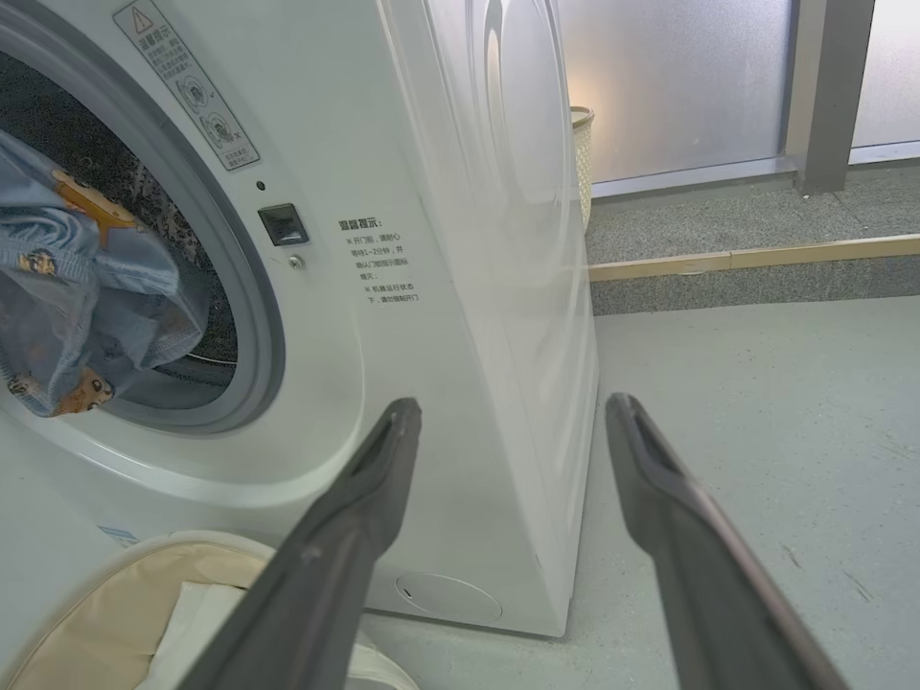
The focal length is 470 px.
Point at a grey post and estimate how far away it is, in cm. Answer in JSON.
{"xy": [840, 65], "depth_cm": 87.4}
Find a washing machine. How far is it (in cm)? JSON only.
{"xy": [342, 130], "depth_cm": 21.1}
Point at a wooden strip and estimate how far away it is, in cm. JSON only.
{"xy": [806, 255], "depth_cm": 87.6}
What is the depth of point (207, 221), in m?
0.28
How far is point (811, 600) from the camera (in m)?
0.50
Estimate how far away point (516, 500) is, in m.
0.35
